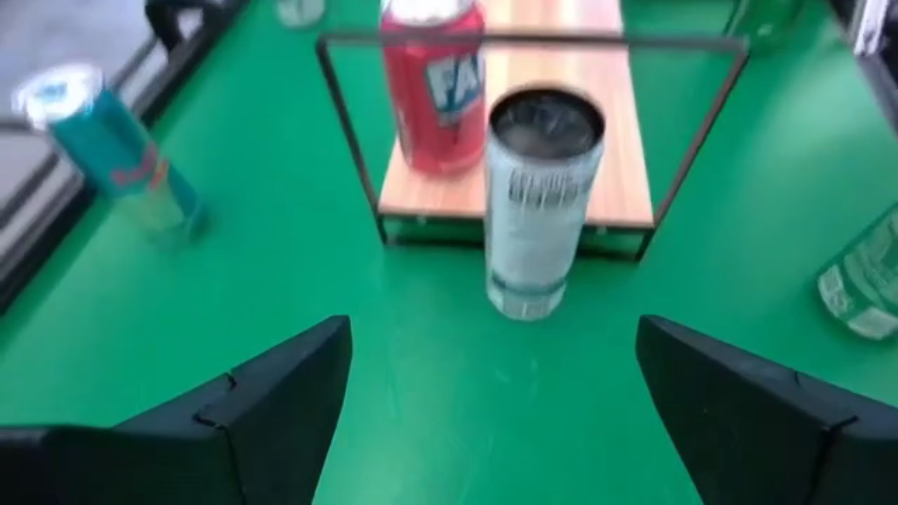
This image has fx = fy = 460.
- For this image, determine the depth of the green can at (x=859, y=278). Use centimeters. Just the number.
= 30.0
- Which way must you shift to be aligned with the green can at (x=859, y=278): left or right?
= right
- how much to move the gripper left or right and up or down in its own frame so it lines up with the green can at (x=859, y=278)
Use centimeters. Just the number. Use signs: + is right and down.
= (26.1, 6.1)
